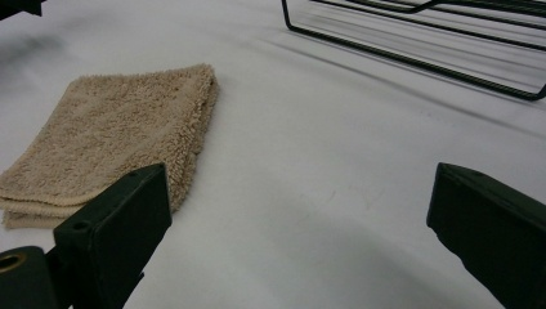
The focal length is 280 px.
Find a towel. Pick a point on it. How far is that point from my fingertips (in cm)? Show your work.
Where the fingertips would meet: pixel (294, 170), depth: about 11.2 cm
Towel: pixel (128, 122), depth: about 19.6 cm
Ahead = object depth - fingertip depth = 19.6 - 11.2 = 8.4 cm
Right of the fingertips: about -11.0 cm
Down from the fingertips: about -2.9 cm
Total distance = sqrt(ahead^2 + right^2 + down^2) = sqrt(8.4^2 + (-11.0)^2 + (-2.9)^2) = 14.1 cm
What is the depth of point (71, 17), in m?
0.410
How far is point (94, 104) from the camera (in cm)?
21.5
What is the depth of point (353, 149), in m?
0.167
